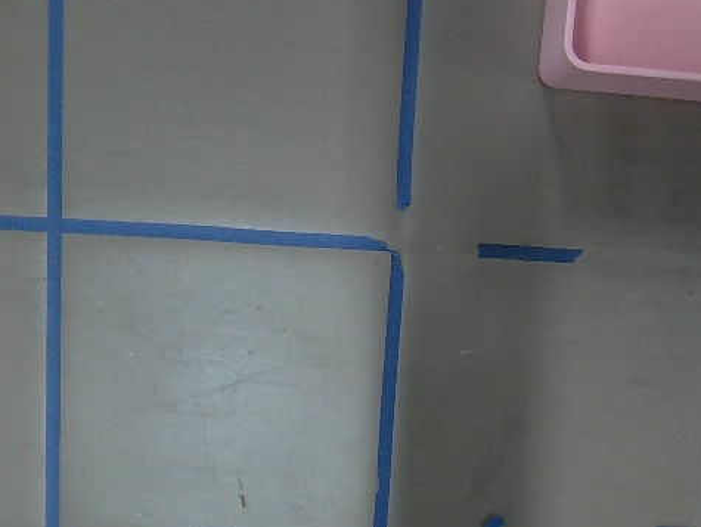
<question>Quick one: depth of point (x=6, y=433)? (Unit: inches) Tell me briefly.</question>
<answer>Point (x=6, y=433) has a depth from the camera of 19.9 inches.</answer>
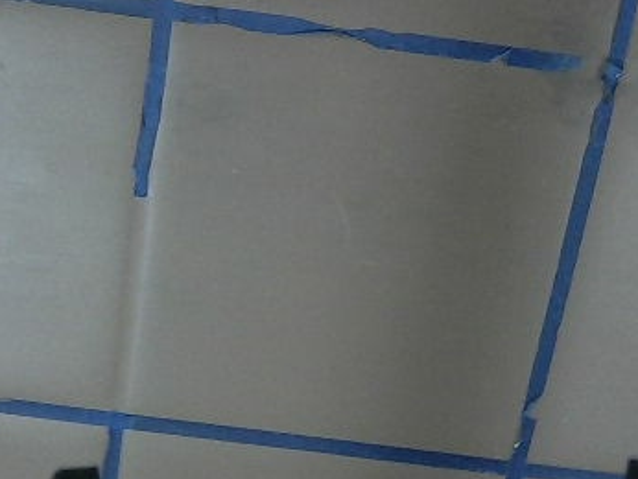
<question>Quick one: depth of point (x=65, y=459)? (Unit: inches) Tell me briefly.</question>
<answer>Point (x=65, y=459) has a depth from the camera of 20.4 inches.</answer>
